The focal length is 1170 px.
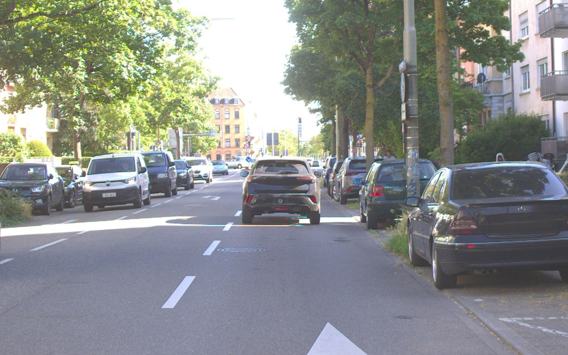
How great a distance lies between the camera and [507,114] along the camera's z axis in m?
67.1

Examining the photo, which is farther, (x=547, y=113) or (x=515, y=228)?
(x=547, y=113)

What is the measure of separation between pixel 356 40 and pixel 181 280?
2202cm

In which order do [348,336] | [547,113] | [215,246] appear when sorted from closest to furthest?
[348,336] < [215,246] < [547,113]

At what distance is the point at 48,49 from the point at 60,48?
523 millimetres

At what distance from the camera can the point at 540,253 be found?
486 inches

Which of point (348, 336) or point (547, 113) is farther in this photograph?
point (547, 113)

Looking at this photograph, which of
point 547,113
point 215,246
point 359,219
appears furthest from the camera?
point 547,113

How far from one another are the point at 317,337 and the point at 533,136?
4571cm

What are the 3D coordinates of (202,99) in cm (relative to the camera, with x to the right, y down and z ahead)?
(-556, -529, 7920)

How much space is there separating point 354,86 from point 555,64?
16.9 meters

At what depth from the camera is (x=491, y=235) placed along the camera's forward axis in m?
12.3

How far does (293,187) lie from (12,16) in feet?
33.4

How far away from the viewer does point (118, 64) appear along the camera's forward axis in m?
42.5

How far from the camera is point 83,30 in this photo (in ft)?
112

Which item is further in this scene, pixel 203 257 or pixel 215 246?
pixel 215 246

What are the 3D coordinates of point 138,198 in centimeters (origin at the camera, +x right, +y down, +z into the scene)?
(-456, 65, 3668)

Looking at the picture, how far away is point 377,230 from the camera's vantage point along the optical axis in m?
23.7

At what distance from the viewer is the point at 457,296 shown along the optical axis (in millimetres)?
12730

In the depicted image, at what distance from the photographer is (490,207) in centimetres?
1235

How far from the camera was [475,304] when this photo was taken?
1183 cm

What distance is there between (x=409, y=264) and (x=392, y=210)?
7.38 m

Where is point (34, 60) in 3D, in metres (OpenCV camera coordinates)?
(-6.74, -3.15, 31.52)
